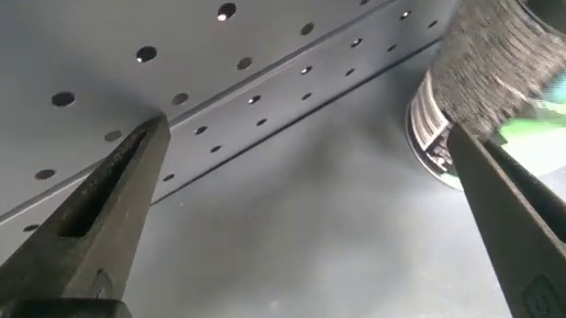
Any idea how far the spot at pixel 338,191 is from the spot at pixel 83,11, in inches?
4.9 inches or so.
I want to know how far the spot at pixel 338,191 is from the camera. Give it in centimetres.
Depth: 16.9 centimetres.
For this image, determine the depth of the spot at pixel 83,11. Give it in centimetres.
It's 7.4 centimetres away.
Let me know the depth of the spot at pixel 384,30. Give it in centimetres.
14.8 centimetres.
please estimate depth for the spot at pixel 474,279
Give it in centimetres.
Close to 15.5 centimetres.
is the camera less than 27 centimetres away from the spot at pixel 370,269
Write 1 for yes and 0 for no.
1
